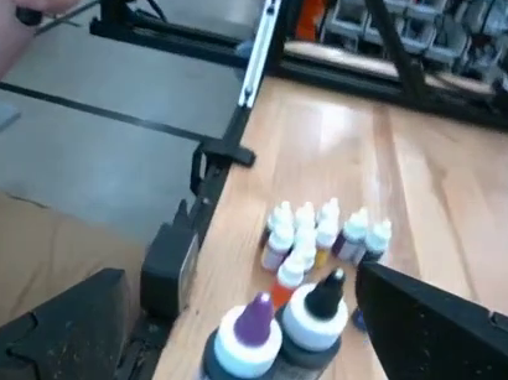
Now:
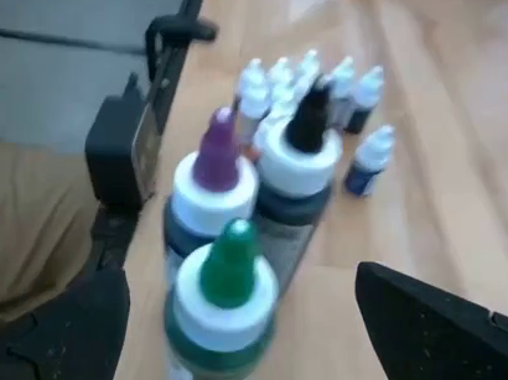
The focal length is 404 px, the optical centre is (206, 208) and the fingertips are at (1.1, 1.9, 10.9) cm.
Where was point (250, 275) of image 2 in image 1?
out of view
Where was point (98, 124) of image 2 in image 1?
[154, 249]
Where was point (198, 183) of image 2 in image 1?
[237, 337]
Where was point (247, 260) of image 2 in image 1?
out of view
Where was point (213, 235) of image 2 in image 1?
[243, 378]
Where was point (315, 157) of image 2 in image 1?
[329, 322]
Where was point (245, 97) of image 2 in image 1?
[274, 231]
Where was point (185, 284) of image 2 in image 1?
out of view
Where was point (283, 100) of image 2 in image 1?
[305, 241]
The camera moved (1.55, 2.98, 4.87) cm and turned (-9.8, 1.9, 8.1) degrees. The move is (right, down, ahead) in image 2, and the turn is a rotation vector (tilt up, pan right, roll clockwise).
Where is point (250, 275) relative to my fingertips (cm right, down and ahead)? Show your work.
Same point in image 1: out of view, so can't triangulate
Estimated depth ≈ 9.8 cm
Right of the camera = (x - centre x) * depth / focal length = (250 - 206) * 9.8 / 404 = 1.1 cm
Down from the camera = (y - centre y) * depth / focal length = (275 - 208) * 9.8 / 404 = 1.6 cm
From the fingertips = (right, down, depth) - fingertips = (1.1, 1.6, 9.8) - (1.1, 1.9, 10.9) = (0.0, -0.3, -1.1) cm
Between the fingers? yes
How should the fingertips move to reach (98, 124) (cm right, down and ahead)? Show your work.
Same point in image 1: (154, 249)
Lens distortion: small
Without the rotation = (154, 249) rotated by (9.8, -1.9, -8.1) degrees = (142, 188)
Disparity in y = 188 - 124 = 64 px
Pixels from centre = 188 - 208 = -20 px
Depth = (focal length * move down - pixels from centre * move ahead) / disparity = (404 * 2.98 - (-20) * 4.87) / 64 = (1203.92 - (-97.4)) / 64 = 1301.32 / 64 = 20.3 cm
Right of the camera = (x - centre x) * depth / focal length = (98 - 206) * 20.3 / 404 = -5.4 cm
Down from the camera = (y - centre y) * depth / focal length = (124 - 208) * 20.3 / 404 = -4.2 cm
From the fingertips = (right, down, depth) - fingertips = (-5.4, -4.2, 20.3) - (1.1, 1.9, 10.9) = (-6.5, -6.1, 9.4) cm
Between the fingers? no
